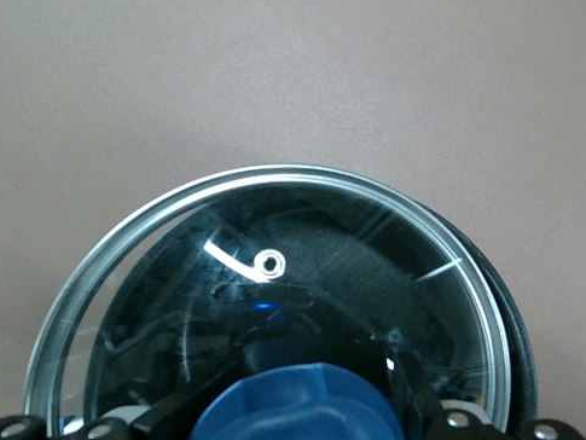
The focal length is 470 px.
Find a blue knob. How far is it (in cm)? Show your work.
Position in the image: (299, 427)
Edge pixels: (197, 421), (399, 421)
Span in the image = 399 - 197 = 202 px
Actual span ≈ 5.3 cm
Depth = focal length * actual span / span in the image = 470 * 5.3 / 202 = 12.3 cm
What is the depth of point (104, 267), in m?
0.16
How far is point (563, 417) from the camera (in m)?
0.26
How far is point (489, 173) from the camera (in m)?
0.26
